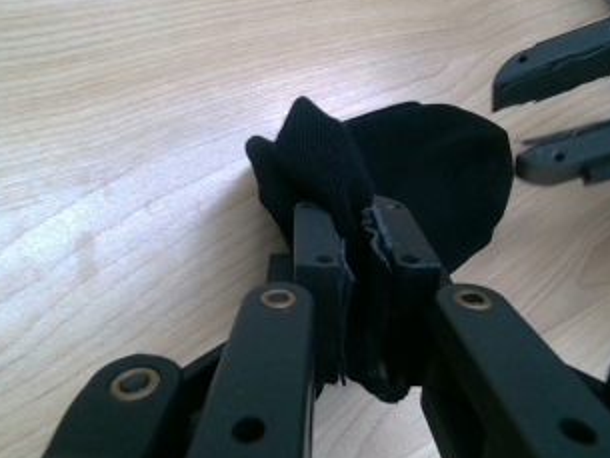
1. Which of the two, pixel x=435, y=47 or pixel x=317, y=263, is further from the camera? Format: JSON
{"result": "pixel x=435, y=47"}
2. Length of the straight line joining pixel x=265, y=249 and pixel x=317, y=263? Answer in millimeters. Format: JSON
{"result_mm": 88}
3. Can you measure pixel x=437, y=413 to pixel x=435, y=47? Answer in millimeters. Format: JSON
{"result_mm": 197}
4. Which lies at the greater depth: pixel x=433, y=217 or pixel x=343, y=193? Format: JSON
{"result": "pixel x=433, y=217"}
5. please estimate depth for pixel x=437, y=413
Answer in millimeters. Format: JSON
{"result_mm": 74}
